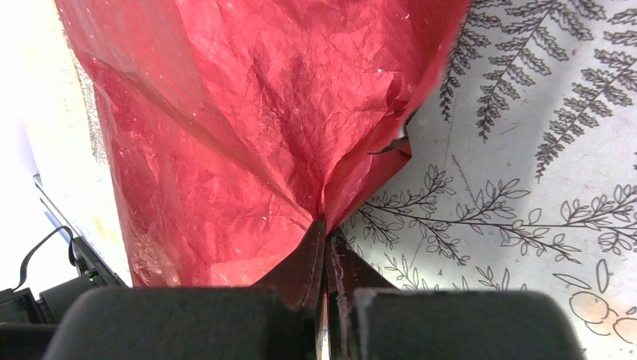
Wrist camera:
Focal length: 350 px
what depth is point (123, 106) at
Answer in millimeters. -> 190 millimetres
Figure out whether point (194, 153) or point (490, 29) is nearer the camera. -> point (490, 29)
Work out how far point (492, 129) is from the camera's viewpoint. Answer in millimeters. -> 98 millimetres
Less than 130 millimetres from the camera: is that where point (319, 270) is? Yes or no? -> yes
